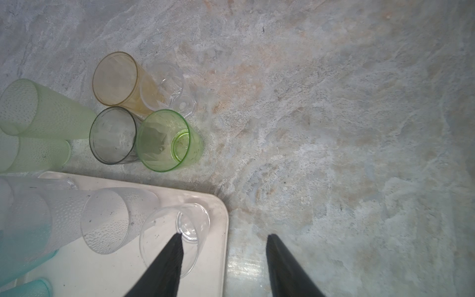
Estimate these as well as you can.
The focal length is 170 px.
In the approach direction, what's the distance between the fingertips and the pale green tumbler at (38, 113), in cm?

In the pointing direction, the distance still to close between the jaws and the pale green tumbler at (38, 113) is 16 centimeters.

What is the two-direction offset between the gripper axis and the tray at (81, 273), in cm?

The in-plane displacement from the gripper axis to the tray at (81, 273) amounts to 25 centimeters left and 23 centimeters down.

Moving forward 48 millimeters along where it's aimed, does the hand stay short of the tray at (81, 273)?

yes

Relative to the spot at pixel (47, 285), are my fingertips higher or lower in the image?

In the image, the fingertips appear higher than the spot at pixel (47, 285).

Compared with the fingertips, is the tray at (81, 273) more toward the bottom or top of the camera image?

The tray at (81, 273) is nearer the bottom of the camera image than the fingertips.

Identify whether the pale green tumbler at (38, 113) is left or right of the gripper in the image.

Relative to the gripper, the pale green tumbler at (38, 113) is on the left.

